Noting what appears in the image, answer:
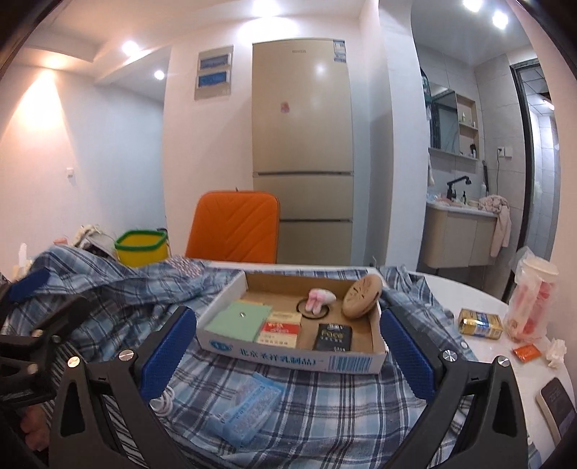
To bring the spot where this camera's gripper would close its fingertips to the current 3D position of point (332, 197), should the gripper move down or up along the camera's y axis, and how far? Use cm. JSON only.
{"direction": "up", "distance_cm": 26.8}

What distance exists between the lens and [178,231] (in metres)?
1.773

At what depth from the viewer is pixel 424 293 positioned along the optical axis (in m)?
0.375

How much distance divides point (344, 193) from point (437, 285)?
0.763m

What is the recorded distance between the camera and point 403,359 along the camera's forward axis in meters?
0.073

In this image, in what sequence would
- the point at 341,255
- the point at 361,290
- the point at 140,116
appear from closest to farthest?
the point at 361,290, the point at 341,255, the point at 140,116

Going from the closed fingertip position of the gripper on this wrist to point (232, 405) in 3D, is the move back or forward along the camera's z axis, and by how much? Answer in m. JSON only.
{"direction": "forward", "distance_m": 0.028}

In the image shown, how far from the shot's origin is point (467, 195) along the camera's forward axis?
142.1 centimetres

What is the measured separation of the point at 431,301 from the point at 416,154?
1.056m

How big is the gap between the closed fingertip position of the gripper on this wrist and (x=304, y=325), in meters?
0.214

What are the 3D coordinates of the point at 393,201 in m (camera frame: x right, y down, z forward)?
(0.604, -0.242, 1.155)

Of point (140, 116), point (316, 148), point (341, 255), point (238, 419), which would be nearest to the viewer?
point (238, 419)

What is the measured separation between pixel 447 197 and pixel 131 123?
12.800 feet

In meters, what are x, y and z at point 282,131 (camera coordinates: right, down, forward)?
(-0.027, -0.563, 1.018)

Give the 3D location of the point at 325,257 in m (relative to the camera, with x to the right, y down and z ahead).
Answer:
(0.205, 0.079, 1.197)

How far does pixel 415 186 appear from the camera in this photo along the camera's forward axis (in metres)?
1.117

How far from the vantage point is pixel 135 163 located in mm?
2486

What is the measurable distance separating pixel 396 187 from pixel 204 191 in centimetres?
139.2

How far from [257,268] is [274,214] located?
0.484 ft

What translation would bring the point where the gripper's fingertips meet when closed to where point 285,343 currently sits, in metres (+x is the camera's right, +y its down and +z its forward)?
(-0.004, 0.088, 0.127)

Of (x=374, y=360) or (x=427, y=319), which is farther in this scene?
(x=427, y=319)

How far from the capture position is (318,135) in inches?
39.87

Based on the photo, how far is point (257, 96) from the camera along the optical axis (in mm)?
966

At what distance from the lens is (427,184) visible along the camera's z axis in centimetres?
110.4

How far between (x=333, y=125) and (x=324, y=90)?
0.674ft

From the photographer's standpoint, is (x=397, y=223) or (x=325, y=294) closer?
(x=325, y=294)

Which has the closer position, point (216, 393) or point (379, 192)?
point (216, 393)
